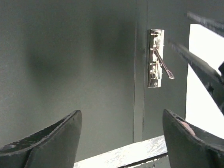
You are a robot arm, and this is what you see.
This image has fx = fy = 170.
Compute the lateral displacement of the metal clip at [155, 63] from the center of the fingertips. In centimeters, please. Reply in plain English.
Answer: In the left-right direction, the metal clip at [155, 63] is displaced from the claw by 5.8 centimetres right.
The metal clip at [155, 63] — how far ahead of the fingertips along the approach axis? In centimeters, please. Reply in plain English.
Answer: Looking down the gripper's axis, the fingertips are behind the metal clip at [155, 63] by 14.6 centimetres.
